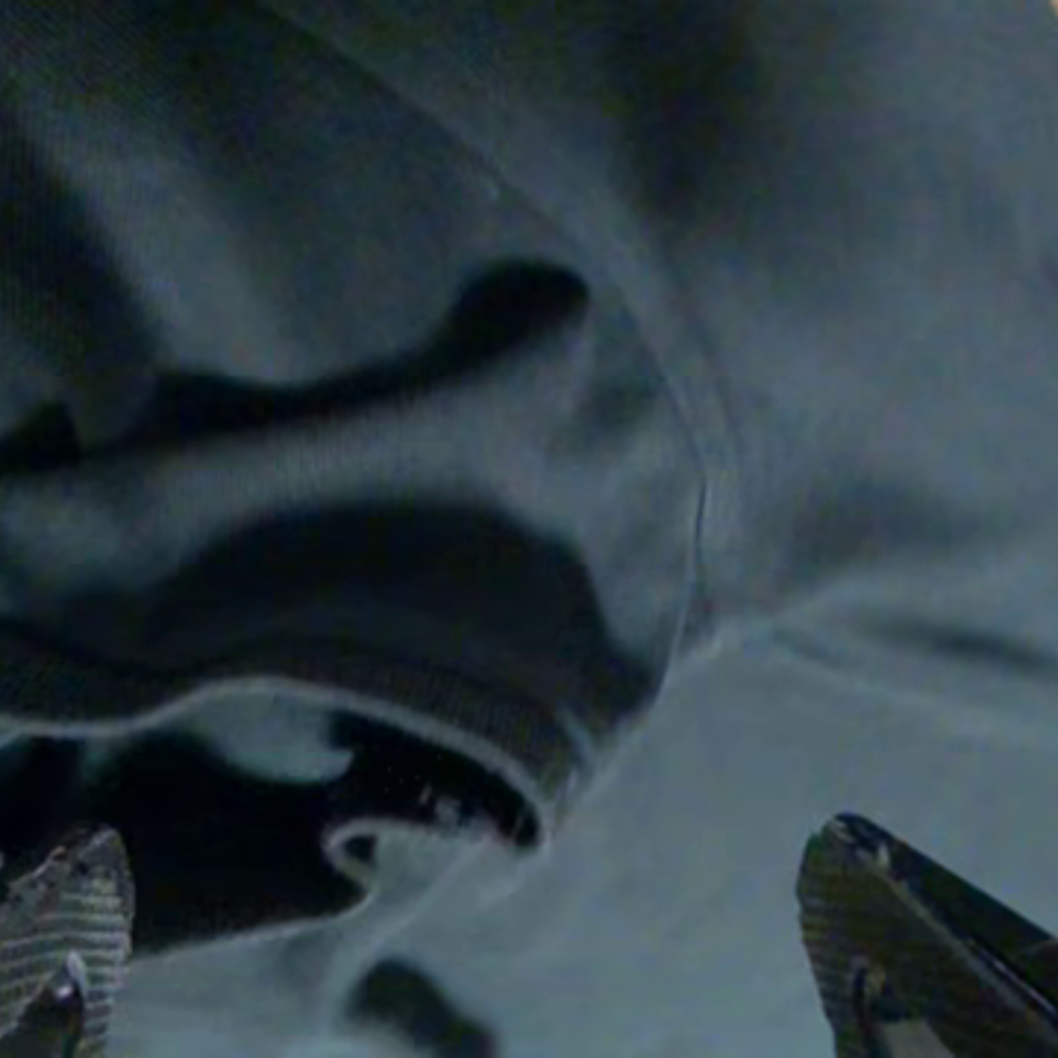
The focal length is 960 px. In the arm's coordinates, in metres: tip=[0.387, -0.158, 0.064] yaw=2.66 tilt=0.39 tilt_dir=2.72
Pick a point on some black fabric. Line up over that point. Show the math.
Black fabric: at (509, 445)
Spot straight below the gripper: (306, 583)
Offset right in the image ≈ 0.036 m
Offset up in the image ≈ 0.018 m
Image right, in the arm's axes = (cos(yaw), sin(yaw)) = (cos(2.66), sin(2.66)) = (-0.886, 0.463)
Image up, in the arm's axes = (-sin(yaw), cos(yaw)) = (-0.463, -0.886)
Move = offset right × image right + offset up × image up = 0.036 × (-0.886, 0.463) + 0.018 × (-0.463, -0.886) = (-0.040, 0.001) m
New position = tip + move = (0.387, -0.158) + (-0.040, 0.001) = (0.347, -0.157) m
Distance to move = √((-0.040)² + 0.001²) = 0.040 m
Lined up before moving (within 0.02 m)? 0.040 ≥ 0.02, so no
